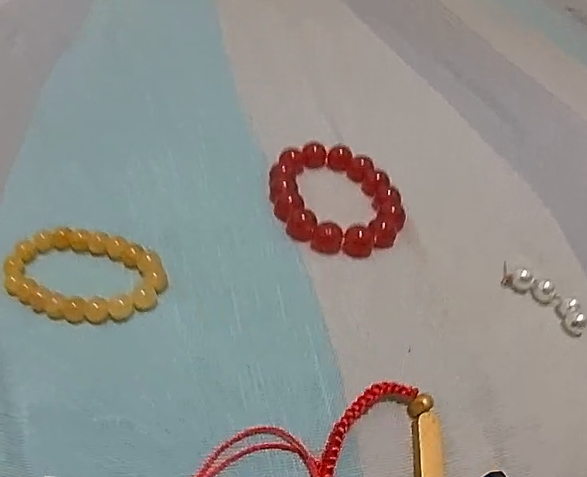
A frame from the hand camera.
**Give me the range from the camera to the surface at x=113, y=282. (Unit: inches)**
7.8

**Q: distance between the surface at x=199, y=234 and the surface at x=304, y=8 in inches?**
15.2

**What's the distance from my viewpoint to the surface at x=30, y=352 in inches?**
6.7

